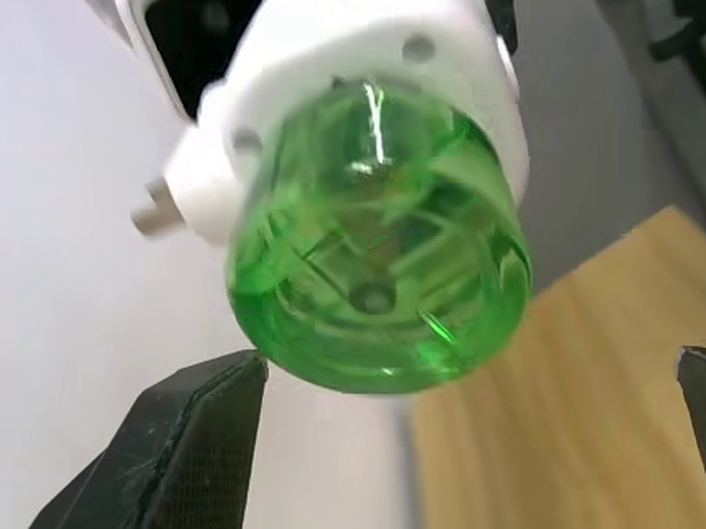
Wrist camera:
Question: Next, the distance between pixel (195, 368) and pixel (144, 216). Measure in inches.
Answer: 2.2

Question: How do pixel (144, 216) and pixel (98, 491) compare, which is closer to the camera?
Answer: pixel (98, 491)

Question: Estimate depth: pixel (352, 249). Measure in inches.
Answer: 3.8

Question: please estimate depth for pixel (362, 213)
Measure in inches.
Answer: 3.7

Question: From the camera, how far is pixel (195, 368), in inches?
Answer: 4.0

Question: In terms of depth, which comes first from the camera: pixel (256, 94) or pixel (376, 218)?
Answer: pixel (376, 218)

